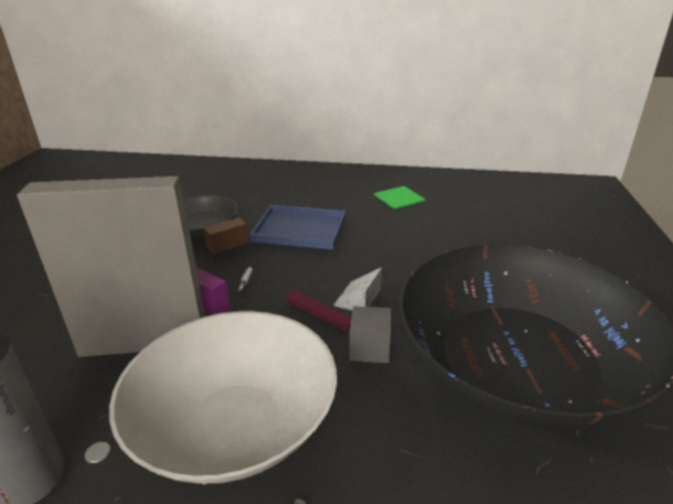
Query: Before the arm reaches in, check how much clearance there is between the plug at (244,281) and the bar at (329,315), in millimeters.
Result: 56 mm
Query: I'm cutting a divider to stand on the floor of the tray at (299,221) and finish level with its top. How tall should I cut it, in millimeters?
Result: 10 mm
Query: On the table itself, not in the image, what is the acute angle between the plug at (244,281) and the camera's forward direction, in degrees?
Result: 8°
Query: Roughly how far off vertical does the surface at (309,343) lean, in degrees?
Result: 27°
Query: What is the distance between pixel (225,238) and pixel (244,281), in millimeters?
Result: 94 mm
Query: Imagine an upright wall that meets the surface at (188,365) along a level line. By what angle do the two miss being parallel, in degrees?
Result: 43°
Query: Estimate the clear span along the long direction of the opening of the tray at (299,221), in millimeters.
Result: 113 mm
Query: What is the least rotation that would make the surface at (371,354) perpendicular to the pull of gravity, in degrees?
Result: 90°
